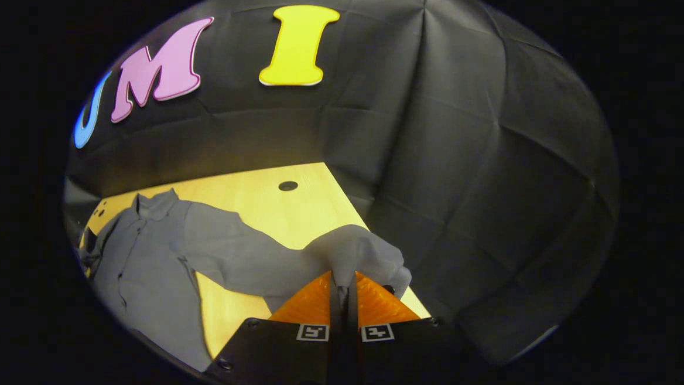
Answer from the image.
sensor-to-spot at x=321, y=177 distance (m): 0.499
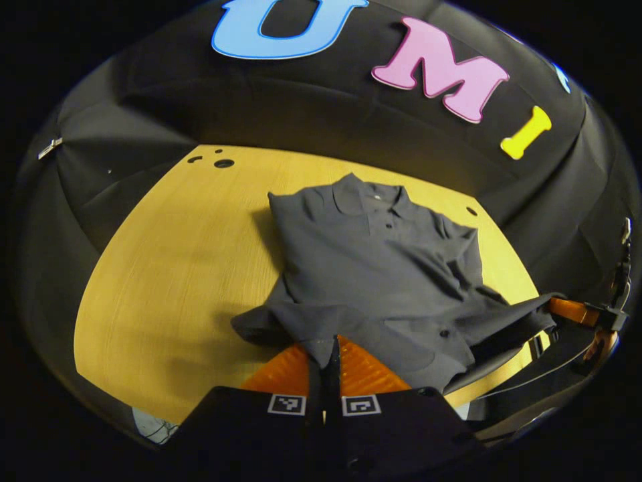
sensor-to-dark grey shirt near x=376, y=268 distance (m): 0.281
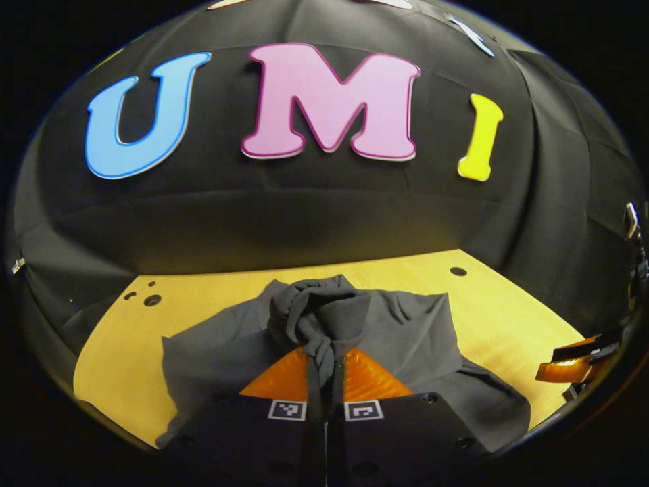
sensor-to-pale yellow wooden table near x=503, y=318 distance (m): 0.317
